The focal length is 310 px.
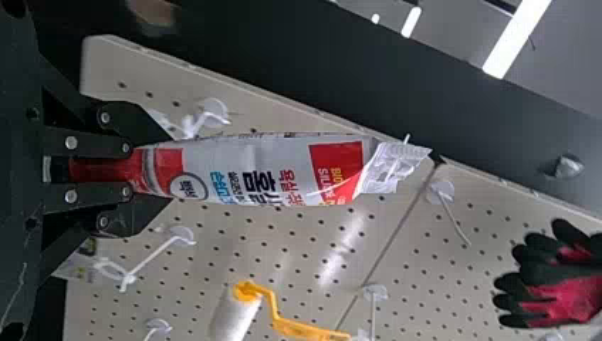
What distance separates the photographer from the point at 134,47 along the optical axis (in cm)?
31.4

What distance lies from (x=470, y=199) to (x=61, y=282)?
596mm

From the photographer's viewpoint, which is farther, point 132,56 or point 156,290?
point 156,290

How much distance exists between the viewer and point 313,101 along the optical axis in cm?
35.9

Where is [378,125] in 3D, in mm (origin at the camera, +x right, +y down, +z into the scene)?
(93, -53, 370)

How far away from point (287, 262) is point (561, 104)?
0.389 meters

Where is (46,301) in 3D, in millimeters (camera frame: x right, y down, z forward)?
(-399, 208, 477)

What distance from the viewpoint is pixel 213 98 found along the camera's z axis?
329 millimetres

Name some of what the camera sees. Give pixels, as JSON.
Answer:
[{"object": "tube", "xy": [249, 171]}]

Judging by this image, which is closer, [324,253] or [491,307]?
[324,253]

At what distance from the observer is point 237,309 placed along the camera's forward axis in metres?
0.319

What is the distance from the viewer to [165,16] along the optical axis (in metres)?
0.322

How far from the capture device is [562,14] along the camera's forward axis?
0.321m

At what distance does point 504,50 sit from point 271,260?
378 millimetres

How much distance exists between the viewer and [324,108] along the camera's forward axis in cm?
36.2

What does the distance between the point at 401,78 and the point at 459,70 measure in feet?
0.215

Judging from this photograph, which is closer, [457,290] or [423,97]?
[423,97]

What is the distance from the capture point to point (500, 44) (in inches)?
13.12
